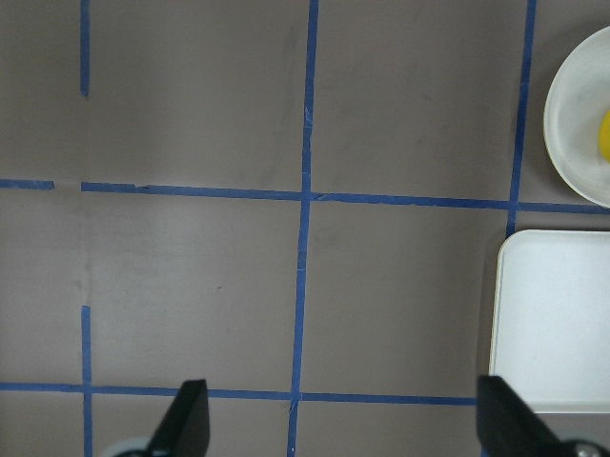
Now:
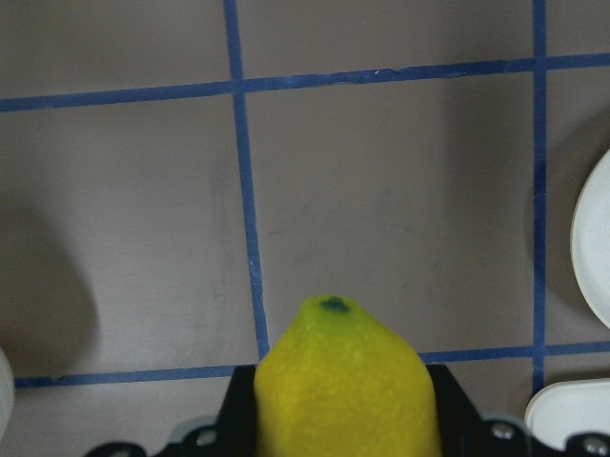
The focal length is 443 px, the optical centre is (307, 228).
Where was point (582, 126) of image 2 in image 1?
[559, 35]
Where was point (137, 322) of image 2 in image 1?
[211, 147]
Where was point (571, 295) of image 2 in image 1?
[540, 164]
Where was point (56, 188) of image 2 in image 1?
[166, 31]
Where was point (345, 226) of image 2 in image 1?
[380, 89]
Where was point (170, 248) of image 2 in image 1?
[246, 90]
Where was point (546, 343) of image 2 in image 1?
[519, 200]
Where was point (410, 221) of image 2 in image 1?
[428, 91]
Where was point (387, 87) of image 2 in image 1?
out of view
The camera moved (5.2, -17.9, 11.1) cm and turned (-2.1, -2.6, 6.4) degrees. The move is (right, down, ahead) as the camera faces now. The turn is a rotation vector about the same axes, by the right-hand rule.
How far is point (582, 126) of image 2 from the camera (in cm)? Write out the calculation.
Match in image 1: (559, 35)
Lens distortion: small
With the camera's turn undone = (559, 35) rotated by (2.1, 2.6, -6.4) degrees = (566, -20)
Shift in y = -20 - 126 = -146 px
Pixels from centre = -20 - 228 = -248 px
Depth = (focal length · move down - pixels from centre · move ahead) / shift = (443 · (-17.9) - (-248) · 11.1) / (-146) = (-7929.7 - (-2752.8)) / (-146) = -5176.9 / (-146) = 35.5 cm
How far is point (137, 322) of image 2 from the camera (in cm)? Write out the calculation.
Match in image 1: (211, 147)
Lens distortion: small
With the camera's turn undone = (211, 147) rotated by (2.1, 2.6, -6.4) degrees = (222, 141)
Shift in y = 141 - 322 = -181 px
Pixels from centre = 141 - 228 = -87 px
Depth = (focal length · move down - pixels from centre · move ahead) / shift = (443 · (-17.9) - (-87) · 11.1) / (-181) = (-7929.7 - (-965.7)) / (-181) = -6964 / (-181) = 38.5 cm
